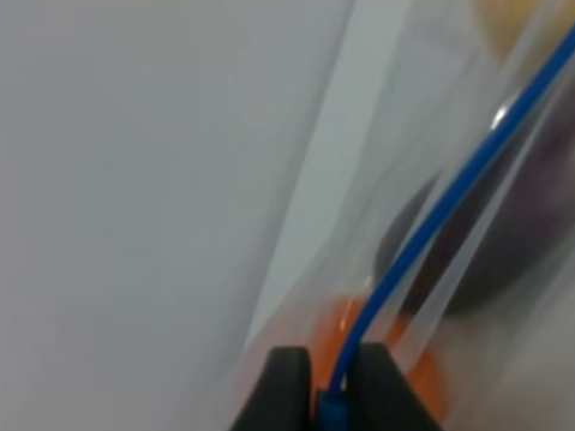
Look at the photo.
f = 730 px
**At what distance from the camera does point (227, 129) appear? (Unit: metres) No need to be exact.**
I'd estimate 0.45 metres.

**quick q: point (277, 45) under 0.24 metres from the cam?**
no

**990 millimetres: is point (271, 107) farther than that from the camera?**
no

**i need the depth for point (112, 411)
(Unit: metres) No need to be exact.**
Maybe 0.43 metres.

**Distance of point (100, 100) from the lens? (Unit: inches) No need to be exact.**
17 inches from the camera.

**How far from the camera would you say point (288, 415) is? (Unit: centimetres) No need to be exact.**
Roughly 10 centimetres from the viewpoint.

